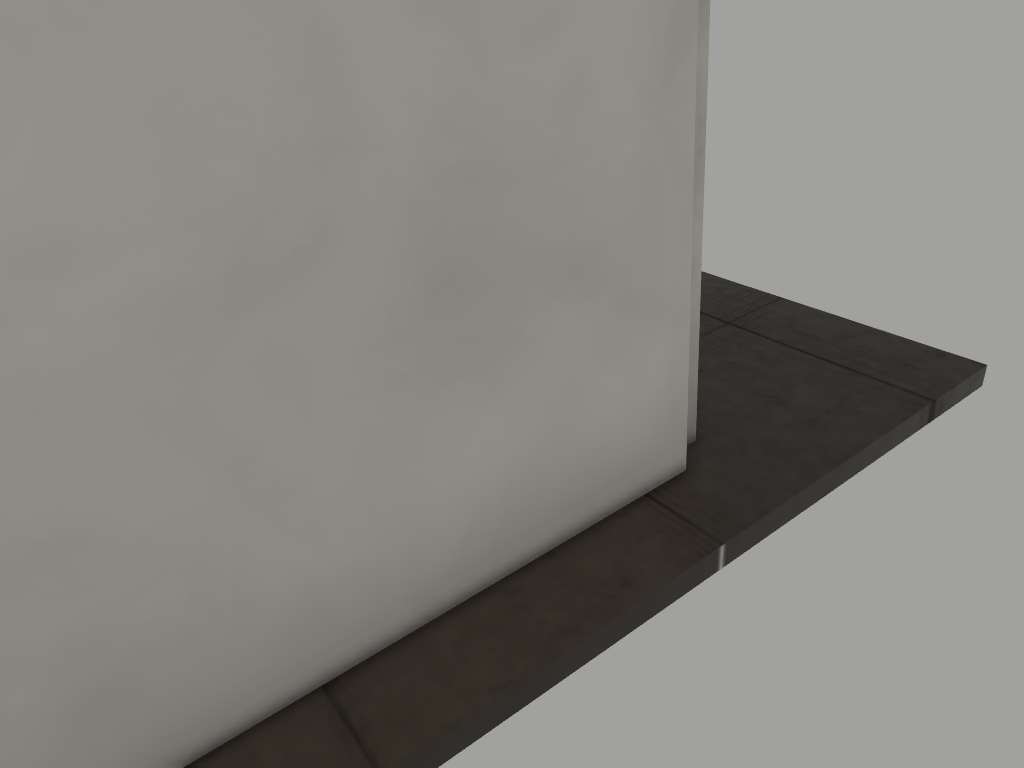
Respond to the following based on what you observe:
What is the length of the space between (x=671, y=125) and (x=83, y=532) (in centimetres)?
85.8

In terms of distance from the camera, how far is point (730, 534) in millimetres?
1211

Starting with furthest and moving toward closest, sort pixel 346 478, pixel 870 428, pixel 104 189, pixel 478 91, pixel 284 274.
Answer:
pixel 870 428, pixel 346 478, pixel 478 91, pixel 284 274, pixel 104 189

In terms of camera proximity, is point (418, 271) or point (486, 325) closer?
point (418, 271)

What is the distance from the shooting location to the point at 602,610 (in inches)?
43.32

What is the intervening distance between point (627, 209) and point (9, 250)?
71.7 centimetres

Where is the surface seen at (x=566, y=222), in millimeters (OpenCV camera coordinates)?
(70, -208, 993)

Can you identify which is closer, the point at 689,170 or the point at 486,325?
the point at 486,325

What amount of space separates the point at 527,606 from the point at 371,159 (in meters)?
0.664

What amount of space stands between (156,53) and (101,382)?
0.301 m

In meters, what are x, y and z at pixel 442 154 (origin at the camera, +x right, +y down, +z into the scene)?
(-0.077, -0.254, 0.851)

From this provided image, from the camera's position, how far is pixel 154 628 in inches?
33.55

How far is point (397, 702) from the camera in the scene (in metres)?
0.998

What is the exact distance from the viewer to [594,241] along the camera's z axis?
103.4 cm

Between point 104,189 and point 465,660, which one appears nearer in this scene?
point 104,189

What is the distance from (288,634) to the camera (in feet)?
3.172

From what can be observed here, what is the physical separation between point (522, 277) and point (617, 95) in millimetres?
257

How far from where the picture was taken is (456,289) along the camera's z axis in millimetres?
929

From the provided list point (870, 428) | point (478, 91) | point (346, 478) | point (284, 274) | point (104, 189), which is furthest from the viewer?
point (870, 428)

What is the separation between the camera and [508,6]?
0.834 m

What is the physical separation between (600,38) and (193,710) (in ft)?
3.089

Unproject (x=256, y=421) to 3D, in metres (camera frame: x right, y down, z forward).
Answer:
(-0.277, 0.041, 0.835)

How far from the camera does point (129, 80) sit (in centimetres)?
65.1
